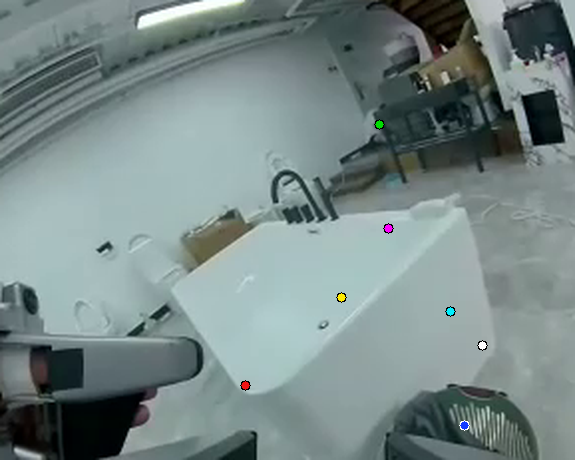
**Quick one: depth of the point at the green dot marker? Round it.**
121 inches

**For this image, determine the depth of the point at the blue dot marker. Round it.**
21 inches

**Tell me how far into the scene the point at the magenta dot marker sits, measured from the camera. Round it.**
38 inches

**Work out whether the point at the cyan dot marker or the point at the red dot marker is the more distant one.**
the point at the cyan dot marker

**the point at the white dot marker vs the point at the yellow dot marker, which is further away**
the point at the yellow dot marker

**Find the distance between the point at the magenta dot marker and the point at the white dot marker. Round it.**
20 inches

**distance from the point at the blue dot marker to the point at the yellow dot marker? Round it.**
32 inches

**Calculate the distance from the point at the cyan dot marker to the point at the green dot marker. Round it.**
109 inches

